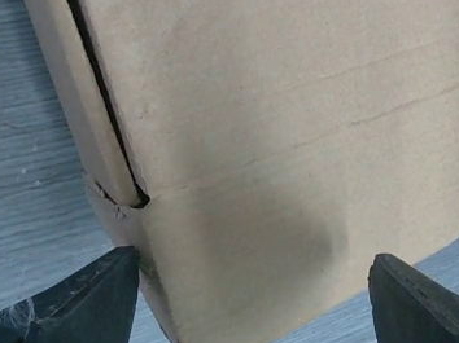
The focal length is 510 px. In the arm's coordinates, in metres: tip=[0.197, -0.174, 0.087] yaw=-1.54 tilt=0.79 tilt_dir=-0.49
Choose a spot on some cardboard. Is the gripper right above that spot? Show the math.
Cardboard: pixel (313, 78)
Spot straight below the gripper: (249, 254)
Error right in the picture ≈ 0.020 m
Error up in the picture ≈ 0.050 m
Picture right, in the arm's axes = (cos(yaw), sin(yaw)) = (cos(-1.54), sin(-1.54)) = (0.031, -1.000)
Picture up, in the arm's axes = (-sin(yaw), cos(yaw)) = (1.000, 0.031)
Move = error right * picture right + error up * picture up = 0.020 * (0.031, -1.000) + 0.050 * (1.000, 0.031) = (0.051, -0.018) m
Goal = tip + move = (0.197, -0.174) + (0.051, -0.018) = (0.248, -0.192) m
Distance to move = sqrt(0.051^2 + (-0.018)^2) = 0.054 m
Lined up (within 0.02 m)? 0.054 >= 0.02, so no
